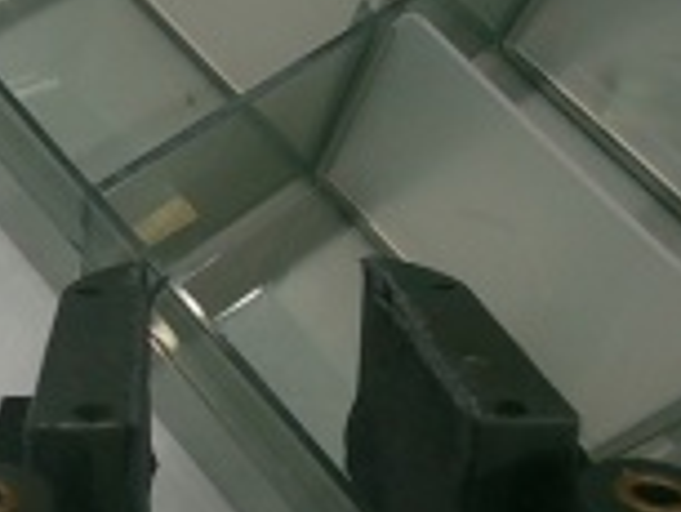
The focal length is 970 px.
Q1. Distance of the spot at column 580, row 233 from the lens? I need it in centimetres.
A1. About 12.8 cm.

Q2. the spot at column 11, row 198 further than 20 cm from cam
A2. No.

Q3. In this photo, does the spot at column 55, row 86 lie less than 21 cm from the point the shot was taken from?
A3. Yes.

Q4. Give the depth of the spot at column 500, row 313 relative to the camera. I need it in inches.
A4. About 5.4 in.

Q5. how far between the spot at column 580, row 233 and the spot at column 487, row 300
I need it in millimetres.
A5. About 17 mm.

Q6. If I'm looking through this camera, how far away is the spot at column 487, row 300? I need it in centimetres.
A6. About 13.8 cm.

